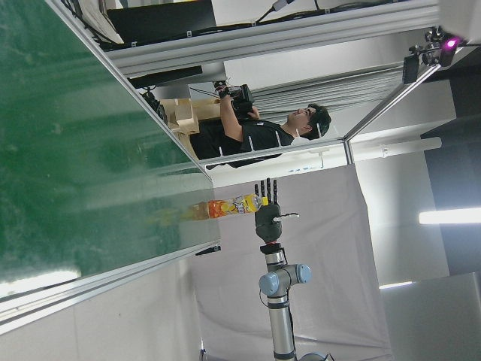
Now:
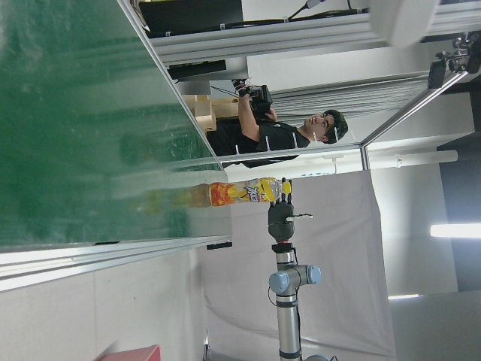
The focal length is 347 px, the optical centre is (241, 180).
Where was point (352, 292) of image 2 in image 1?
[343, 286]
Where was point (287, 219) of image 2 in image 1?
[274, 220]
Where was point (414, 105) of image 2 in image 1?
[392, 99]
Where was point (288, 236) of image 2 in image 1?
[277, 236]
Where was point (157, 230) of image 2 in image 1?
[126, 255]
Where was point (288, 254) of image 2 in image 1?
[278, 254]
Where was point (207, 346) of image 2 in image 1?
[202, 351]
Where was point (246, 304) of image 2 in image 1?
[240, 306]
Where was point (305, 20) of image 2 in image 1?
[274, 23]
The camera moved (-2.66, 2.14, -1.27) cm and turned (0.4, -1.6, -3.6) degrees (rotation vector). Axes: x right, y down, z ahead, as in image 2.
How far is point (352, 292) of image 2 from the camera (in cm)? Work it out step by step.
Match in image 1: (343, 286)
Lens distortion: small
Corrected for the turn = (343, 286) rotated by (-0.4, 1.6, 3.6) degrees = (347, 296)
Disparity in x = 347 - 352 = -5 px, too small to triangulate
Depth: about 175.7 cm
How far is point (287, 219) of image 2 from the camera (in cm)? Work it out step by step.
Match in image 1: (274, 220)
Lens distortion: small
Corrected for the turn = (274, 220) rotated by (-0.4, 1.6, 3.6) degrees = (281, 225)
Disparity in x = 281 - 287 = -6 px, too small to triangulate
Depth: about 143.4 cm
